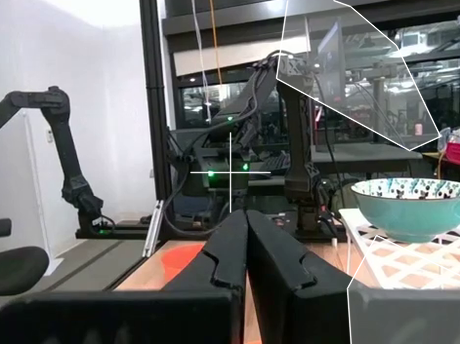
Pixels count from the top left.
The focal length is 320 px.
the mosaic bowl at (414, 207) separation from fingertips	0.284m
